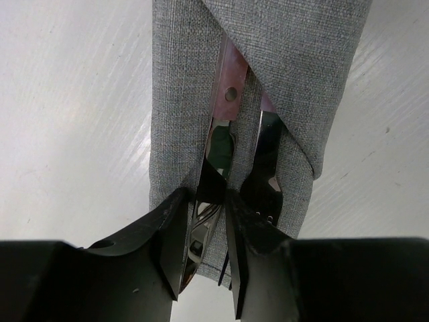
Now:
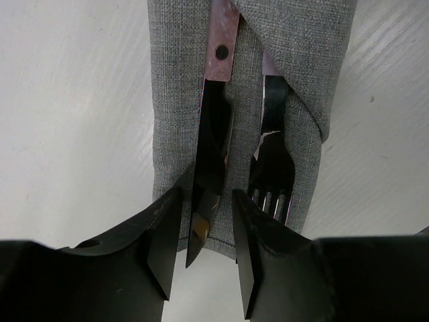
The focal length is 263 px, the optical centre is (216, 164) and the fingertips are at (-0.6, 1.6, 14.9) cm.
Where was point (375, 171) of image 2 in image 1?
[388, 197]
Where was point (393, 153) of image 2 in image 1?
[406, 181]
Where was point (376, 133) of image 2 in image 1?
[390, 162]
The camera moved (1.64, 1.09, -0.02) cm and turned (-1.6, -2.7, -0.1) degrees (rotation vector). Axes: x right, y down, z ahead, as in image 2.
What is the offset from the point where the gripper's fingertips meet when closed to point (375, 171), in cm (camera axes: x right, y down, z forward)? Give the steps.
In image 1: (388, 197)
Lens distortion: small
Without the rotation = (388, 197) rotated by (1.6, 2.7, 0.1) degrees = (406, 191)
Shift in x = 406 - 375 = 31 px
Pixels from centre = 406 - 216 = 190 px
Depth = (focal length * move right - pixels from centre * move ahead) / shift = (263 * 1.64 - 190 * (-0.02)) / 31 = (431.32 - (-3.8)) / 31 = 435.12 / 31 = 14.0 cm
Right of the camera = (x - centre x) * depth / focal length = (375 - 216) * 14.0 / 263 = 8.5 cm
Down from the camera = (y - centre y) * depth / focal length = (171 - 164) * 14.0 / 263 = 0.4 cm
From the fingertips = (right, down, depth) - fingertips = (8.5, 0.4, 14.0) - (-0.6, 1.6, 14.9) = (9.1, -1.2, -0.9) cm
If I closed now, would that point be between the fingertips? no
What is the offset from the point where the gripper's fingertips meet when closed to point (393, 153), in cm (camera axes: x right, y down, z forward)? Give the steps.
In image 1: (406, 181)
Lens distortion: small
Without the rotation = (406, 181) rotated by (1.6, 2.7, 0.1) degrees = (425, 174)
Shift in x = 425 - 393 = 32 px
Pixels from centre = 425 - 216 = 209 px
Depth = (focal length * move right - pixels from centre * move ahead) / shift = (263 * 1.64 - 209 * (-0.02)) / 32 = (431.32 - (-4.18)) / 32 = 435.5 / 32 = 13.6 cm
Right of the camera: about 9.3 cm
Down from the camera: about -0.6 cm
From the fingertips = (right, down, depth) - fingertips = (9.3, -0.6, 13.6) - (-0.6, 1.6, 14.9) = (9.9, -2.2, -1.3) cm
If I closed now, would that point be between the fingertips? no
